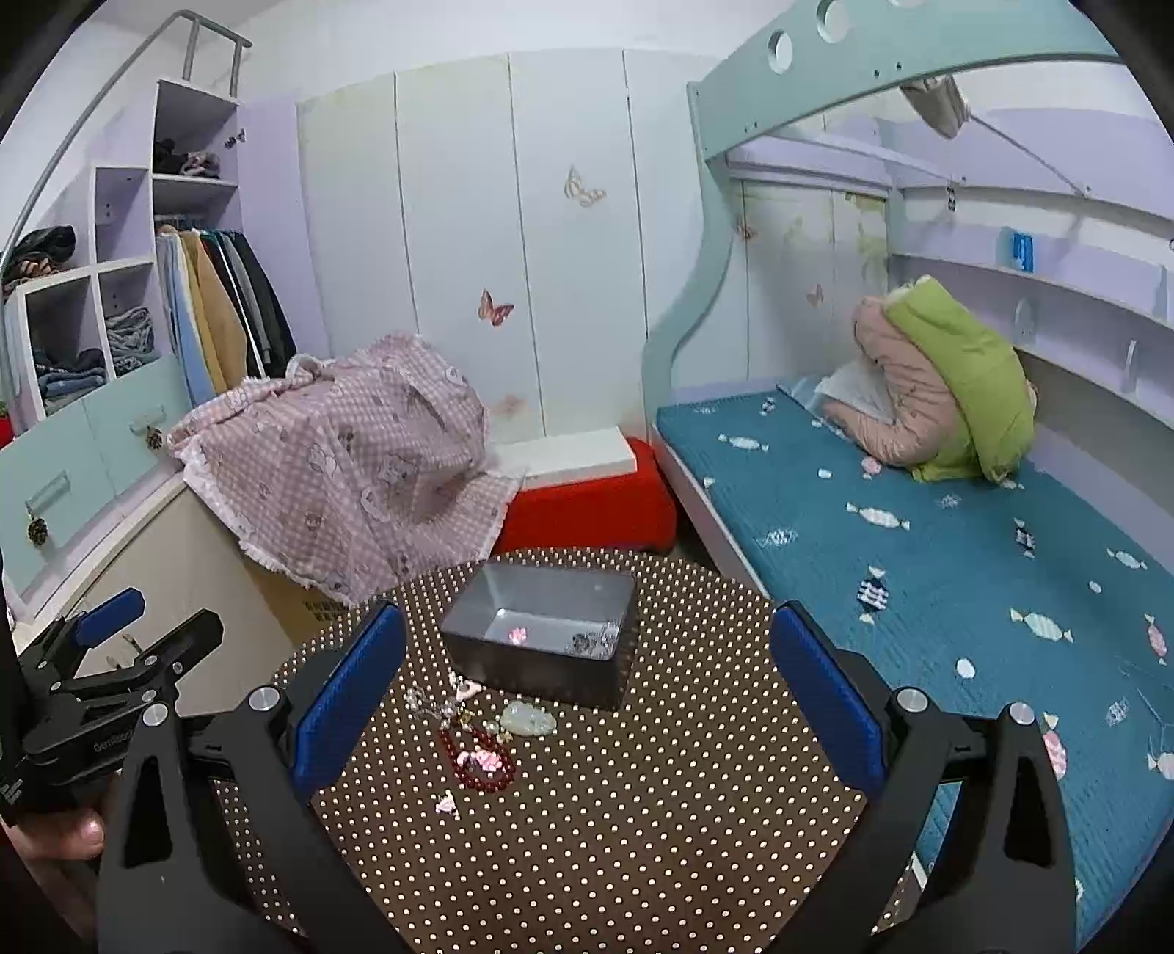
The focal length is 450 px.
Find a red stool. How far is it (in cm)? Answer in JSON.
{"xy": [629, 511], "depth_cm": 144.1}
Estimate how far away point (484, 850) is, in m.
0.218
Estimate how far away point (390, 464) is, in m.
0.986
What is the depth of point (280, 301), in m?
1.208
